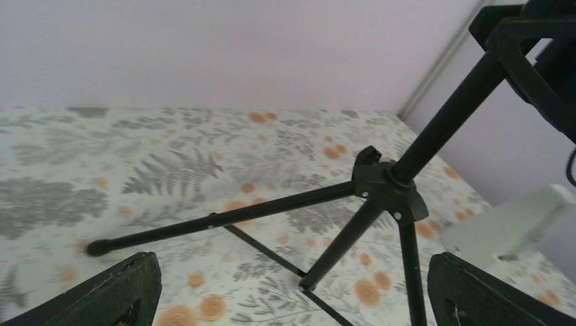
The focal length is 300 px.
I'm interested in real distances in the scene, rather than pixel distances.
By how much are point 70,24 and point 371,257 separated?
1.843 feet

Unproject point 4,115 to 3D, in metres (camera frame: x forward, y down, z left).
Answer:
(0.423, -0.068, 0.413)

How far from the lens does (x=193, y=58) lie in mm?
521

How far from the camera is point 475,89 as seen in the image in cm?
18.4

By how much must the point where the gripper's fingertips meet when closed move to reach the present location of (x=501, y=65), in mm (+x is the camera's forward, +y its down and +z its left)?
(73, -90, -121)

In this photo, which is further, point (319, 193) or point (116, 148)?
point (116, 148)

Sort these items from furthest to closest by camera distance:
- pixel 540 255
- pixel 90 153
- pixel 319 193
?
pixel 540 255
pixel 90 153
pixel 319 193

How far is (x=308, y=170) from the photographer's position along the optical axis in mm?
576

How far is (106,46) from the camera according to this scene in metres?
0.443

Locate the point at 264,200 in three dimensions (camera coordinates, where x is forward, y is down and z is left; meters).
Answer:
(0.482, 0.063, 0.040)

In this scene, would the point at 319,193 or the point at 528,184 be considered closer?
the point at 319,193

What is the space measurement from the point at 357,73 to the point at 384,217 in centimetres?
37.9

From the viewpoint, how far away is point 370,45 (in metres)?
0.695

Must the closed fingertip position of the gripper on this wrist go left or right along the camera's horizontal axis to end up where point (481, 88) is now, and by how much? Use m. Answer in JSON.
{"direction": "right", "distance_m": 0.118}

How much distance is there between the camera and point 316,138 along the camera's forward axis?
0.669 meters

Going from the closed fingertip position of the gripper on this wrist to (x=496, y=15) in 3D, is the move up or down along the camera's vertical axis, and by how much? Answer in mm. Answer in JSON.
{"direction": "up", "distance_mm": 122}

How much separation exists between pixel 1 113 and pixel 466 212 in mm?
883

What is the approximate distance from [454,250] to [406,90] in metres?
0.527

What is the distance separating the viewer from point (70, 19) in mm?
399

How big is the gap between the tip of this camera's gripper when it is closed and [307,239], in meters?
0.370

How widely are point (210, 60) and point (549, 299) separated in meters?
0.777

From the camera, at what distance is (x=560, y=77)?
17.7 centimetres

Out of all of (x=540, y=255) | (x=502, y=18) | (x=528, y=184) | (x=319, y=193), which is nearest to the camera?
(x=502, y=18)

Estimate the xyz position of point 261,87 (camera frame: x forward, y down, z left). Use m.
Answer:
(0.636, -0.162, 0.059)

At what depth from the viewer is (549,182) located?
26.64 inches

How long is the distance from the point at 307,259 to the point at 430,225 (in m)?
0.304

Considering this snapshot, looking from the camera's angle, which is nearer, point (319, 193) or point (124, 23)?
point (319, 193)
